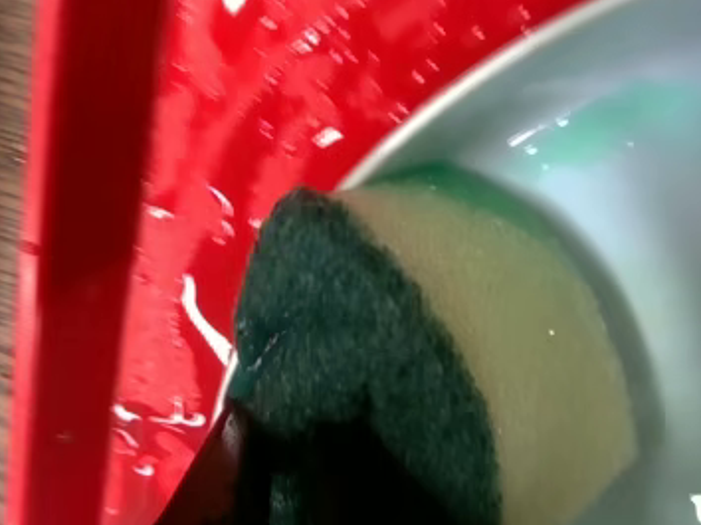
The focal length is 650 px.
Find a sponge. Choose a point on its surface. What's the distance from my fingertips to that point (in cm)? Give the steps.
Where the fingertips would meet: pixel (279, 427), depth: about 9.5 cm
Sponge: pixel (428, 379), depth: about 7.5 cm
Ahead = object depth - fingertip depth = 7.5 - 9.5 = -2.0 cm
Right of the fingertips: about 1.8 cm
Down from the fingertips: about -1.3 cm
Total distance = sqrt(ahead^2 + right^2 + down^2) = sqrt((-2.0)^2 + 1.8^2 + (-1.3)^2) = 3.0 cm
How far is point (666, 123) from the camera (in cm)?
8.7
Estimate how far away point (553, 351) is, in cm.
8.5
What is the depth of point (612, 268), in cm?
9.3
